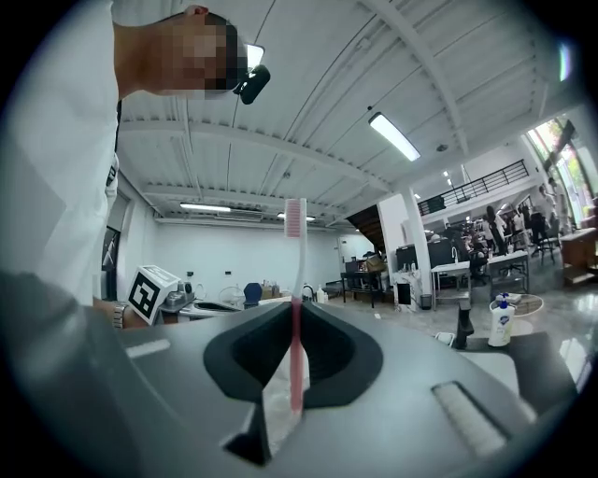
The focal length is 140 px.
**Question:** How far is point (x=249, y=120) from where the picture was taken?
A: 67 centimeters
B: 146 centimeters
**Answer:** B

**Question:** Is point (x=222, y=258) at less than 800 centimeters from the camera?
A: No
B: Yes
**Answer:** B

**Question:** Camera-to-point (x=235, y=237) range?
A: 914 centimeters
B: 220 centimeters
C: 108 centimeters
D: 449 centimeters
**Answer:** D

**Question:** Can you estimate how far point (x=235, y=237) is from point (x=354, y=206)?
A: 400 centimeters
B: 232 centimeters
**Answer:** A

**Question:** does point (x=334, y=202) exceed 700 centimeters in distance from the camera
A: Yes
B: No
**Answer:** B

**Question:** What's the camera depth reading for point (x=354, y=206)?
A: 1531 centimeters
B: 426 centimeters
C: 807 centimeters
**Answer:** B

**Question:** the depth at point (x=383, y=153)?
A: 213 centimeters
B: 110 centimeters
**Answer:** A

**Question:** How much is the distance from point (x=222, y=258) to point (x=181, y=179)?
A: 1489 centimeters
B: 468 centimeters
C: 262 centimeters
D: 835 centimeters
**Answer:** C

